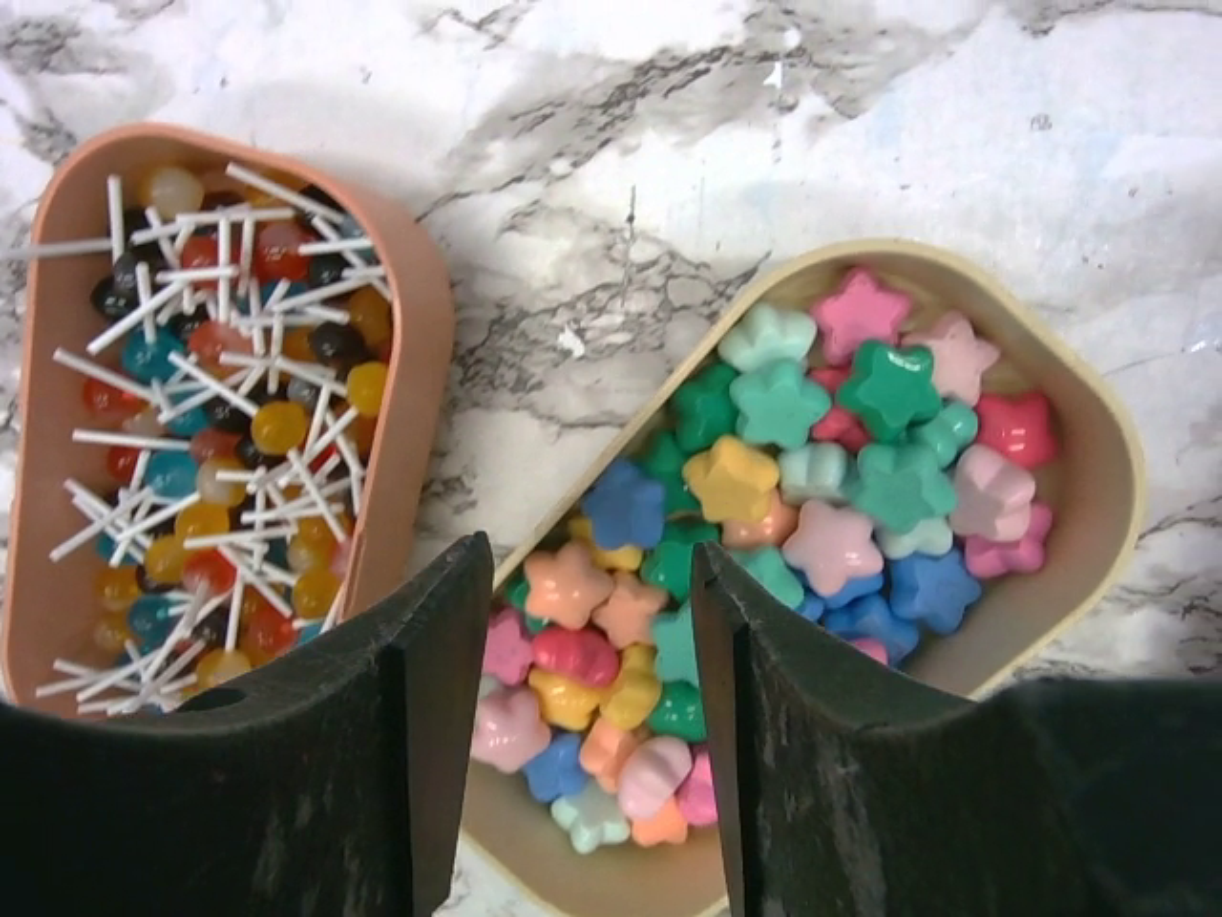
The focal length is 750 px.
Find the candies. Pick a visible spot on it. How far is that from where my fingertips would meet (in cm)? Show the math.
Where the fingertips would meet: at (587, 562), depth ≈ 14.9 cm
Candies: at (802, 449), depth ≈ 18.7 cm
Forward = object depth − fingertip depth = 18.7 − 14.9 = 3.8 cm
Right of the fingertips ≈ 5.2 cm
Down from the fingertips ≈ -2.3 cm
Distance = √(forward² + right² + down²) = √(3.8² + 5.2² + (-2.3)²) = 6.8 cm
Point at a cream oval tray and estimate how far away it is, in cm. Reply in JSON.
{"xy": [1112, 461], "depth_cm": 16.1}
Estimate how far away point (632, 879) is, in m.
0.21
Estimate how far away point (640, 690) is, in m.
0.20
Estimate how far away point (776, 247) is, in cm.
19.8
